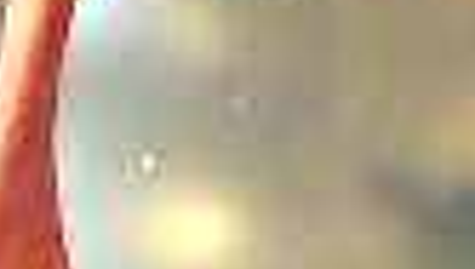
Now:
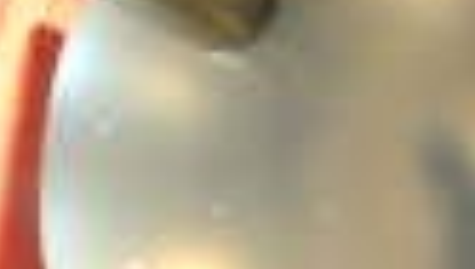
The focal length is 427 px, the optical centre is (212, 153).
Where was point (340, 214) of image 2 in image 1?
[363, 123]
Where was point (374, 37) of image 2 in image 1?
out of view
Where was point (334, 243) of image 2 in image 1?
[354, 151]
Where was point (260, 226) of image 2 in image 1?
[281, 130]
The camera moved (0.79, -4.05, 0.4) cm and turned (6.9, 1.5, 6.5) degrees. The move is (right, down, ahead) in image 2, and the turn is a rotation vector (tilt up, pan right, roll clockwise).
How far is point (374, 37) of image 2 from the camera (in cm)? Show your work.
In image 1: out of view, so can't triangulate
Depth by eye ≈ 30.6 cm
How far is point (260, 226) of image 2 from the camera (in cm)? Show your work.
In image 1: (281, 130)
Lens distortion: small
Without the rotation = (281, 130) rotated by (-6.9, -1.5, -6.5) degrees = (269, 174)
Disparity in y = 174 - 226 = -52 px
Pixels from centre = 174 - 153 = 21 px
Depth = (focal length * move down - pixels from centre * move ahead) / disparity = (427 * (-4.05) - 21 * 0.4) / (-52) = (-1729.35 - 8.4) / (-52) = -1737.75 / (-52) = 33.4 cm
